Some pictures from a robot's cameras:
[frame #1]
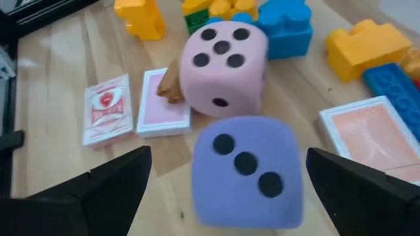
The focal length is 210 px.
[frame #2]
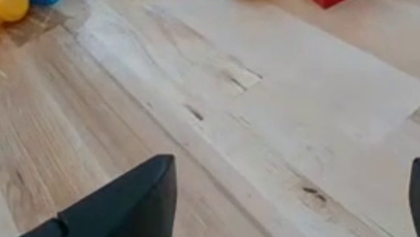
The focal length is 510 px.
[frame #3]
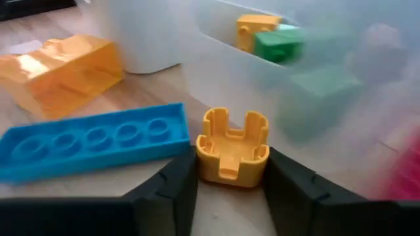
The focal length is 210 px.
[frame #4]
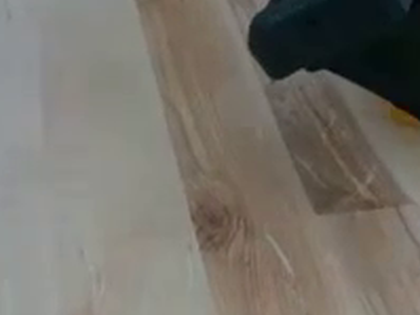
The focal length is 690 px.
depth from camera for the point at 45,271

23.0 cm

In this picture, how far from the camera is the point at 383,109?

30.7 cm

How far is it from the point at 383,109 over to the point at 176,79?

9.0 cm

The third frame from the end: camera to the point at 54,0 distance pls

38.4 cm

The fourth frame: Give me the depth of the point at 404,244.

24.3 cm

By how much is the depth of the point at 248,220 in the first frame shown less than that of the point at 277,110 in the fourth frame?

16.4 cm

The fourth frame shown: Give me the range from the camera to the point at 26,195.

25.5 cm

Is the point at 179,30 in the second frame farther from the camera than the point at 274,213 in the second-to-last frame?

Yes

